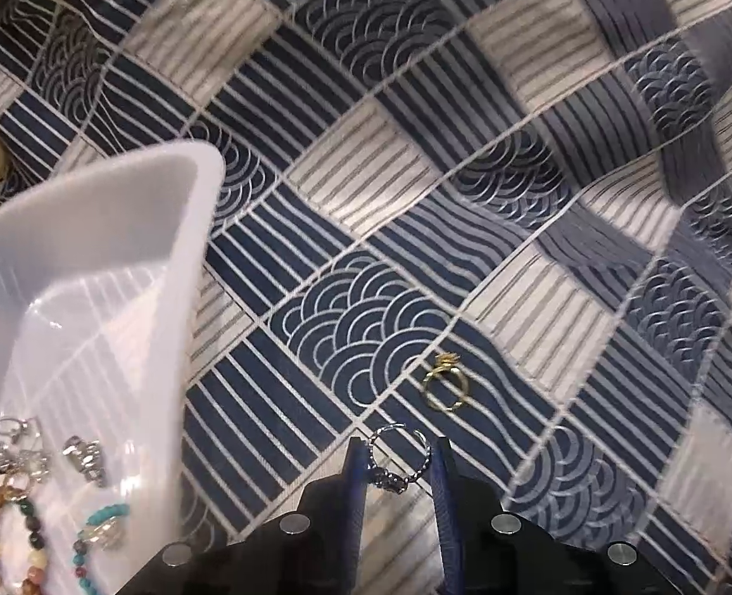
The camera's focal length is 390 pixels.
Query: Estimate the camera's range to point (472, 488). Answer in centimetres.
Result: 8.5 centimetres.
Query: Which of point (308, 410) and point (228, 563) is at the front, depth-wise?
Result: Point (228, 563).
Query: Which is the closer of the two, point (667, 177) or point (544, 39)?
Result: Point (544, 39).
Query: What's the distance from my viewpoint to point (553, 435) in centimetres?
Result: 16.1 centimetres.
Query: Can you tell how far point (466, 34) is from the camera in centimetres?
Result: 18.9 centimetres.
